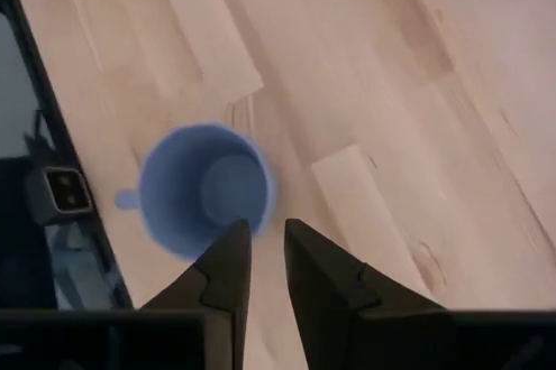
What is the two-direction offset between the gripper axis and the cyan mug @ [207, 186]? left by 0.039 m, down by 0.071 m
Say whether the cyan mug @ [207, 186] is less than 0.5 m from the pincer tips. yep
